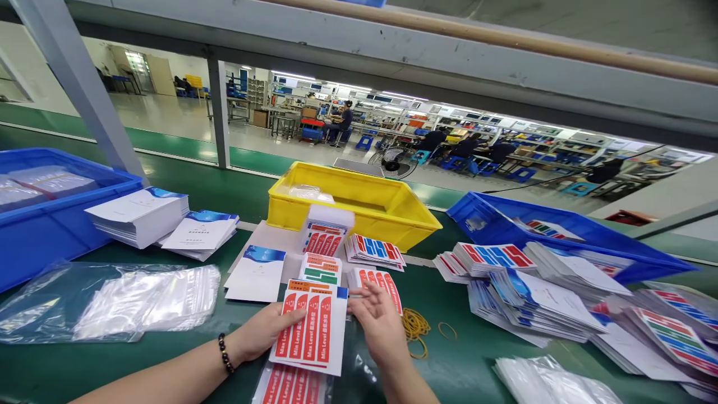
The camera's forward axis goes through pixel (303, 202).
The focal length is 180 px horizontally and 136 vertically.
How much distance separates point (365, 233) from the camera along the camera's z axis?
1.728 feet

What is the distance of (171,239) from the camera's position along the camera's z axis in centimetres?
37.2

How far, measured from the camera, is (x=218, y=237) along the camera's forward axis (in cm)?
39.3

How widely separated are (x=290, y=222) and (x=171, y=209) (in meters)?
0.30

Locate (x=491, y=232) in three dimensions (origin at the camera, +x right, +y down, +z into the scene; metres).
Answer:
(0.700, 0.149, 0.662)

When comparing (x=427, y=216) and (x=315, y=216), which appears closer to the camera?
(x=315, y=216)

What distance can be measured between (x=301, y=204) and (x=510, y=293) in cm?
53.2

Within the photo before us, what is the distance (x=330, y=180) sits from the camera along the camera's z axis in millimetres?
769

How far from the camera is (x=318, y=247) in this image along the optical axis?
1.496ft

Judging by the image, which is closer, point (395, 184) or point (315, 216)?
point (315, 216)

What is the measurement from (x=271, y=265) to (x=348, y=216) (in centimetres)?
24.2

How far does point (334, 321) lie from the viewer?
268 millimetres

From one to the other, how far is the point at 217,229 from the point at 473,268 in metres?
0.67

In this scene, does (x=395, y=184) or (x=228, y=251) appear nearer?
(x=228, y=251)

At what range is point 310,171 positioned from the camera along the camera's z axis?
74.3cm

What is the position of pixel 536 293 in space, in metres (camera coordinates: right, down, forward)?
(0.510, 0.264, 0.387)

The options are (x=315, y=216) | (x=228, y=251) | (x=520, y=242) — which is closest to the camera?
(x=315, y=216)

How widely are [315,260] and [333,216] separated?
0.462ft

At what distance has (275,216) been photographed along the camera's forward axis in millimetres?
532

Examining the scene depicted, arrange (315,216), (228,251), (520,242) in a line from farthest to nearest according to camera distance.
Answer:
(520,242) → (228,251) → (315,216)

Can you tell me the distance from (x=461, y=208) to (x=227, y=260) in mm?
1005

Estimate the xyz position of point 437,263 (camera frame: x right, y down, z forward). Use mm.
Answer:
(406, 244, 538)

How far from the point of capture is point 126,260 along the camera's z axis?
1.390 ft
